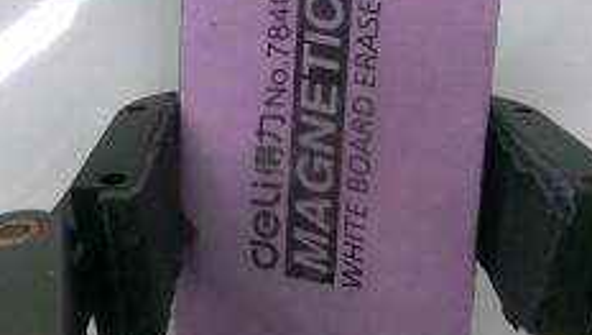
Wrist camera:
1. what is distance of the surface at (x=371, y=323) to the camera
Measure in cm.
9.6 centimeters
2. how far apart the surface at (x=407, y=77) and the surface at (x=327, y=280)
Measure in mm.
37 millimeters
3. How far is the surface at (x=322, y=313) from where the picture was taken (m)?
0.098 meters
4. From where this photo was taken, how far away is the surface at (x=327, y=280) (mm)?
97 millimeters
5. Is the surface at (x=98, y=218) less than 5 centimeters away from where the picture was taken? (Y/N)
N
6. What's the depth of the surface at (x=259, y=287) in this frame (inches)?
3.9 inches
